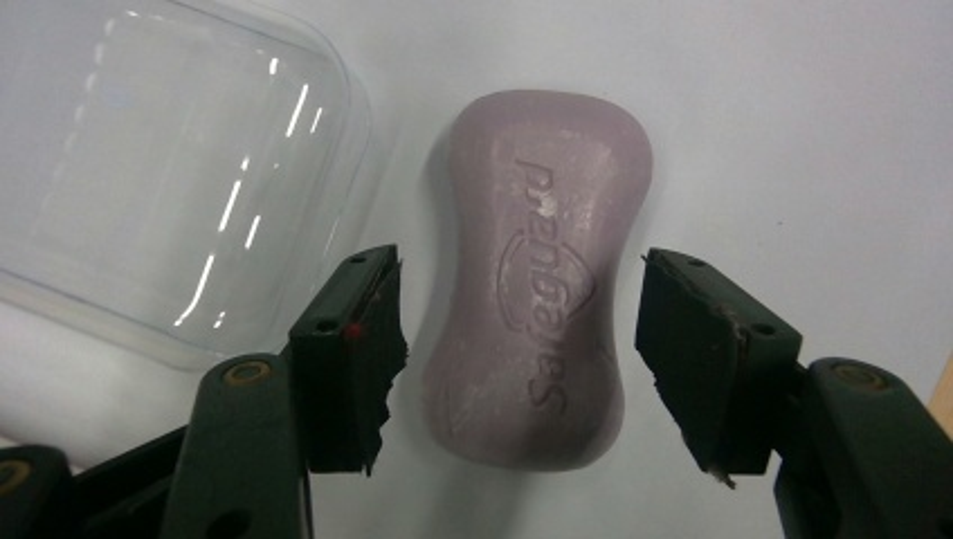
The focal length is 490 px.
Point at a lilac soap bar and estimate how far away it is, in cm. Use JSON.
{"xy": [551, 151], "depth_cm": 10.8}
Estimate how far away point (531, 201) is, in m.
0.11
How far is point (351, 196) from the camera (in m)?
0.14
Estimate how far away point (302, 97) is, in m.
0.14
